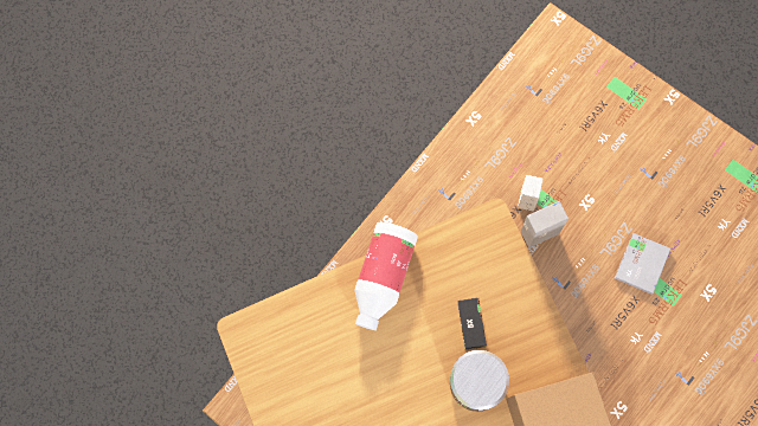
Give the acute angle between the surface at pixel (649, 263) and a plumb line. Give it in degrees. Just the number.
90
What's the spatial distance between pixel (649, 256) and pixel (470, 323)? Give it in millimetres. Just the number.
268
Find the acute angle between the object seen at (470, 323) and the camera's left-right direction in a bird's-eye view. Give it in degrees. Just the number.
82
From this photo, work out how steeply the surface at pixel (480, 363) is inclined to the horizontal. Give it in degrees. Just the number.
0
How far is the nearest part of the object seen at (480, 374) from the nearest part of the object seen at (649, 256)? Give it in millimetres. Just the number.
207
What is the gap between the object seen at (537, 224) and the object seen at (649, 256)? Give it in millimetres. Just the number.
93
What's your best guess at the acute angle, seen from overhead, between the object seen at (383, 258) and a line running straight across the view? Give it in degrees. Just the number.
72
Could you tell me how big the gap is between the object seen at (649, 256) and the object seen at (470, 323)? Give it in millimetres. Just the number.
192
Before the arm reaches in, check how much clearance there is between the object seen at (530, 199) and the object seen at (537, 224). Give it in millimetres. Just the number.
19
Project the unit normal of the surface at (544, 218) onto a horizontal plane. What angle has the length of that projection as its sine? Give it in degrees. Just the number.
0
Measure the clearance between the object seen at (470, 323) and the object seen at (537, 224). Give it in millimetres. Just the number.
104
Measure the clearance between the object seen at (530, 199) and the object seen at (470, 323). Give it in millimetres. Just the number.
146
